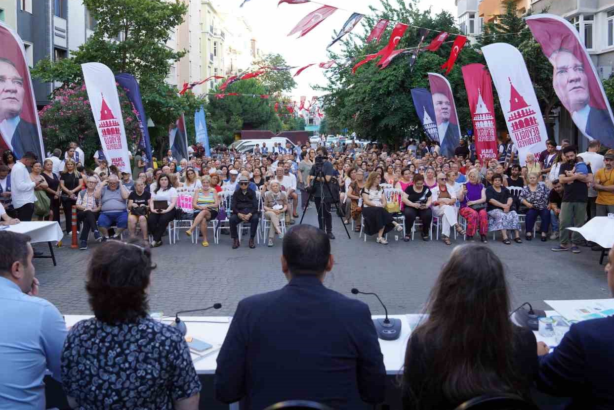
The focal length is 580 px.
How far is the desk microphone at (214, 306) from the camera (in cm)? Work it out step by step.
Edges: (181, 333), (221, 303)
Actual size parallel to the image plane: about 32.5 cm
Apparent size = sqrt((221 - 181)^2 + (333 - 303)^2) = 50 px
Depth = focal length * actual size / apparent size = 580 * 32.5 / 50 = 377.0 cm
